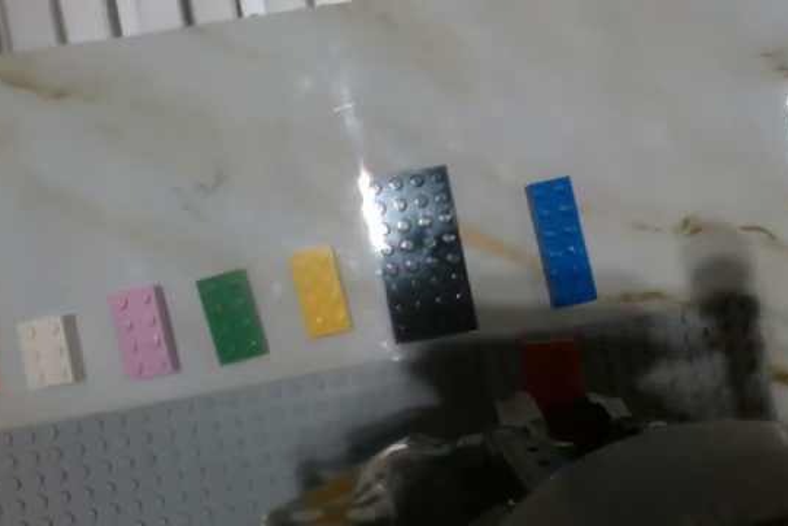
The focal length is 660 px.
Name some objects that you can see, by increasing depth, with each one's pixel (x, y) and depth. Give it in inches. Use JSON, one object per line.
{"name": "white lego brick", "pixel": [47, 348], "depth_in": 9.1}
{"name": "pink lego brick", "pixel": [145, 338], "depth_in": 9.3}
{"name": "green lego brick", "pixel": [228, 304], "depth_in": 9.4}
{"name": "yellow lego brick", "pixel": [314, 272], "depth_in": 9.5}
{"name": "blue lego brick", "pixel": [568, 272], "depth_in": 9.7}
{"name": "black lego brick", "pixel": [425, 276], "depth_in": 9.8}

